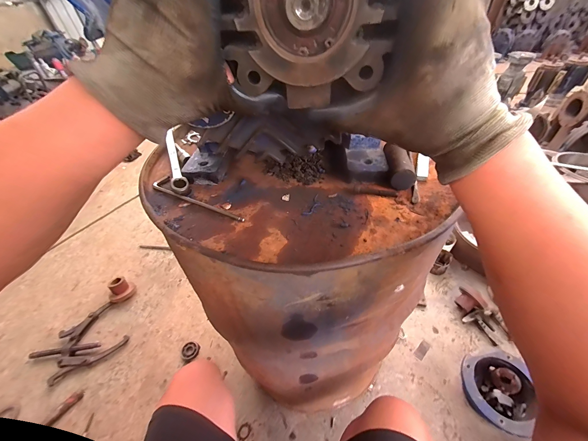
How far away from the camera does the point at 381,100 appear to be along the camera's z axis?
0.202m

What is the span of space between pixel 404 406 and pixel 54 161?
2.406ft

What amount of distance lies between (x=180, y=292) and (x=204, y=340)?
0.294 m

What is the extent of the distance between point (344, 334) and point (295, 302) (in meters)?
0.181

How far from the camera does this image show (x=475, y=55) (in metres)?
0.172

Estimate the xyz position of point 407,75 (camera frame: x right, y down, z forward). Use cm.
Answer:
(8.3, -10.5, 18.4)

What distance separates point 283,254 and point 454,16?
251 millimetres

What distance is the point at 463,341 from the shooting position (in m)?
1.067

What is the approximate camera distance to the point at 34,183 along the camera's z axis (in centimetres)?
19.5

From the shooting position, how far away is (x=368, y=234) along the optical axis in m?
0.320

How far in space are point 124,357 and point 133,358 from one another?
0.041m

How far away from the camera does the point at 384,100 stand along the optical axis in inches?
7.88

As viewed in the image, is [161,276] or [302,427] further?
[161,276]

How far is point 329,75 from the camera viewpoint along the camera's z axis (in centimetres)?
19.9

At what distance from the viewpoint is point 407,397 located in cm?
94.1

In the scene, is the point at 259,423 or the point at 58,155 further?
the point at 259,423

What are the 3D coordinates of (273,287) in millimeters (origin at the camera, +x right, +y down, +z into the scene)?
(-26, 82, 311)

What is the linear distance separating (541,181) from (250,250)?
274 mm

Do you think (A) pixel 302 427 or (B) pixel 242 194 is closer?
(B) pixel 242 194

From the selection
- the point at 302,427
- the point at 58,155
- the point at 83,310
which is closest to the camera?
the point at 58,155

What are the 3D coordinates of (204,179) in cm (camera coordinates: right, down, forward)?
(-15.1, -7.0, 42.7)

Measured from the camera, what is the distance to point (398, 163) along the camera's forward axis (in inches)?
14.70

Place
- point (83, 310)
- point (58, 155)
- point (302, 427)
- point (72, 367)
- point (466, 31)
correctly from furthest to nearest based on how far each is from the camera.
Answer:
point (83, 310) → point (72, 367) → point (302, 427) → point (58, 155) → point (466, 31)
